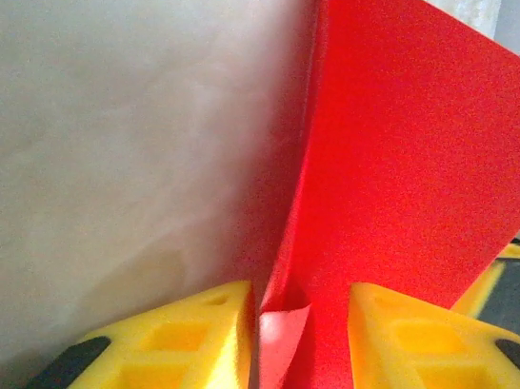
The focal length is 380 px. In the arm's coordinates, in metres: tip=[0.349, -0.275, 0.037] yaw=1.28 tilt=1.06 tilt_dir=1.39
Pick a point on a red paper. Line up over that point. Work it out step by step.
Red paper: at (443, 139)
Going straight down, the gripper lands at: (234, 274)
Offset right in the picture ≈ 0.041 m
Offset up in the picture ≈ 0.034 m
Picture right, in the arm's axes = (cos(yaw), sin(yaw)) = (cos(1.28), sin(1.28)) = (0.287, 0.958)
Picture up, in the arm's axes = (-sin(yaw), cos(yaw)) = (-0.958, 0.287)
Move = offset right * picture right + offset up * picture up = 0.041 * (0.287, 0.958) + 0.034 * (-0.958, 0.287) = (-0.021, 0.049) m
New position = tip + move = (0.349, -0.275) + (-0.021, 0.049) = (0.328, -0.226) m
Length of the move = sqrt((-0.021)^2 + 0.049^2) = 0.053 m
Already lined up (within 0.02 m)? 0.053 >= 0.02, so no
